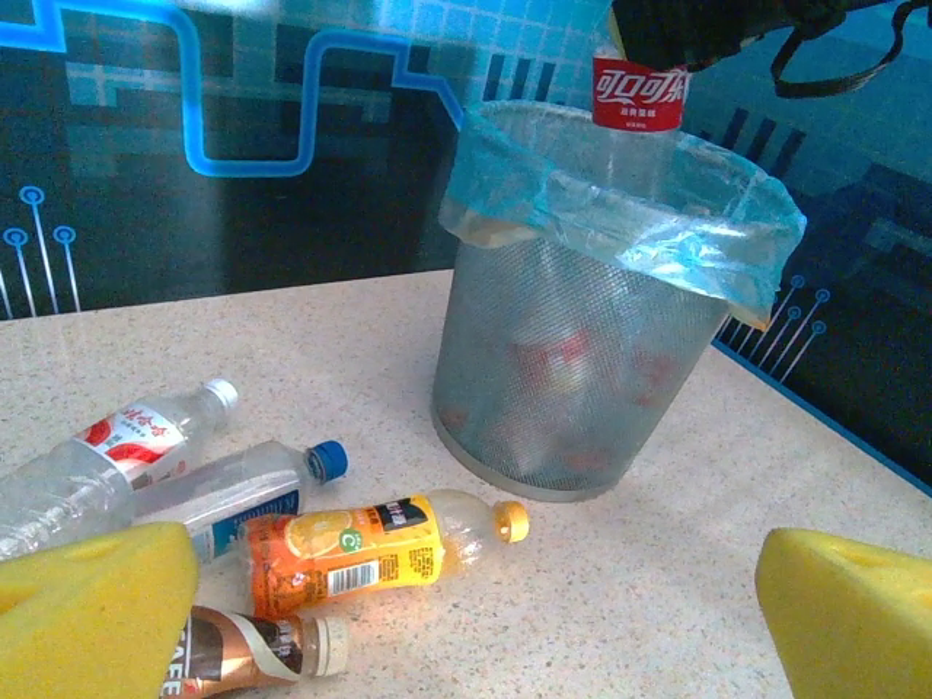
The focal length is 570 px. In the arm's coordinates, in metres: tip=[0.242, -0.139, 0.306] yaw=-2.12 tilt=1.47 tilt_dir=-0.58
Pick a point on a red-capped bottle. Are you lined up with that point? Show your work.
Red-capped bottle: pixel (637, 91)
Going straight down, the gripper lands: below the image
Gap right in the image ~ 0.099 m
Gap up in the image ~ 0.343 m
Image right, in the arm's axes = (cos(yaw), sin(yaw)) = (cos(-2.12), sin(-2.12)) = (-0.522, -0.853)
Image up, in the arm's axes = (-sin(yaw), cos(yaw)) = (0.853, -0.522)
Move = gap right * image right + gap up * image up = 0.099 * (-0.522, -0.853) + 0.343 * (0.853, -0.522) = (0.241, -0.263) m
Goal = tip + move = (0.242, -0.139) + (0.241, -0.263) = (0.483, -0.402) m
Length of the move = sqrt(0.241**2 + (-0.263)**2) = 0.357 m
Lined up (within 0.02 m)? 0.357 >= 0.02, so no
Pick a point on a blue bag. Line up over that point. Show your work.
Blue bag: pixel (640, 220)
Going straight down, the gripper lands: below the image
Gap right in the image ~ 0.102 m
Gap up in the image ~ 0.258 m
Image right, in the arm's axes = (cos(yaw), sin(yaw)) = (cos(-2.12), sin(-2.12)) = (-0.522, -0.853)
Image up, in the arm's axes = (-sin(yaw), cos(yaw)) = (0.853, -0.522)
Move = gap right * image right + gap up * image up = 0.102 * (-0.522, -0.853) + 0.258 * (0.853, -0.522) = (0.167, -0.222) m
Goal = tip + move = (0.242, -0.139) + (0.167, -0.222) = (0.409, -0.361) m
Length of the move = sqrt(0.167**2 + (-0.222)**2) = 0.278 m
Lined up already (within 0.02 m)? 0.278 >= 0.02, so no
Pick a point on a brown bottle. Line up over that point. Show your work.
Brown bottle: pixel (248, 650)
Going straight down, the gripper lands: below the image
Gap right in the image ~ -0.066 m
Gap up in the image ~ 0.111 m
Image right, in the arm's axes = (cos(yaw), sin(yaw)) = (cos(-2.12), sin(-2.12)) = (-0.522, -0.853)
Image up, in the arm's axes = (-sin(yaw), cos(yaw)) = (0.853, -0.522)
Move = gap right * image right + gap up * image up = -0.066 * (-0.522, -0.853) + 0.111 * (0.853, -0.522) = (0.129, -0.002) m
Goal = tip + move = (0.242, -0.139) + (0.129, -0.002) = (0.371, -0.141) m
Length of the move = sqrt(0.129**2 + (-0.002)**2) = 0.129 m
Lined up already (within 0.02 m)? 0.129 >= 0.02, so no
